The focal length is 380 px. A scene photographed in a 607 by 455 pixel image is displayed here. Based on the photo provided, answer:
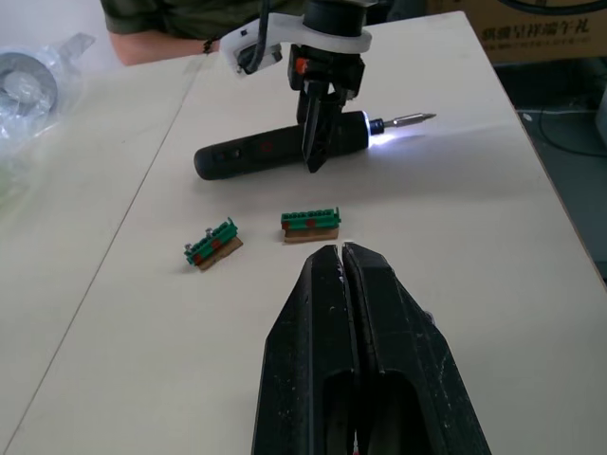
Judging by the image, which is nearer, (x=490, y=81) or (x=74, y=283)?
(x=74, y=283)

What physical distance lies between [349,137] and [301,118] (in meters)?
0.049

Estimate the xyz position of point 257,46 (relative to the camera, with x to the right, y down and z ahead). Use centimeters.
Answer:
(-3.7, -13.9, 28.7)

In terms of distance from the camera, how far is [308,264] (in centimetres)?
8.2

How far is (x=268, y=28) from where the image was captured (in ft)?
0.905

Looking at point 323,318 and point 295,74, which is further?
point 295,74

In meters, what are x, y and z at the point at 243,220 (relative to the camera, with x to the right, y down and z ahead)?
(-0.057, -0.006, 0.347)

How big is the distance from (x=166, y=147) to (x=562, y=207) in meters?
0.420

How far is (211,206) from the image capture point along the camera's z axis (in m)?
0.369

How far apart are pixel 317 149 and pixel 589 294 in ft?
0.753

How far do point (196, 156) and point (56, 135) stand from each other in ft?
1.051

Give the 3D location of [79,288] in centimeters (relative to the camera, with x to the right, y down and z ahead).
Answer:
(-20.3, 5.6, 33.1)

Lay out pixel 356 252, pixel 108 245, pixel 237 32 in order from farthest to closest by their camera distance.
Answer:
pixel 108 245
pixel 237 32
pixel 356 252

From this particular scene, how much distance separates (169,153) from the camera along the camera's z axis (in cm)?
45.1

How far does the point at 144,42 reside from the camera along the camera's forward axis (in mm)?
700

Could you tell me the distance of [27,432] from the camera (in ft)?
0.822

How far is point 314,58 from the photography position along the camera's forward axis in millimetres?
291

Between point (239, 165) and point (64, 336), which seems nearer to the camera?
point (64, 336)

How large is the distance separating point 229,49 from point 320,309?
0.931 feet

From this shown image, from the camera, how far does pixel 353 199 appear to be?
13.28 inches

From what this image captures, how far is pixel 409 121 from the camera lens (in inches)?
15.49

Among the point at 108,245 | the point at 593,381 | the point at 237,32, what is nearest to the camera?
the point at 593,381

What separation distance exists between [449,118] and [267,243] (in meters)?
0.233
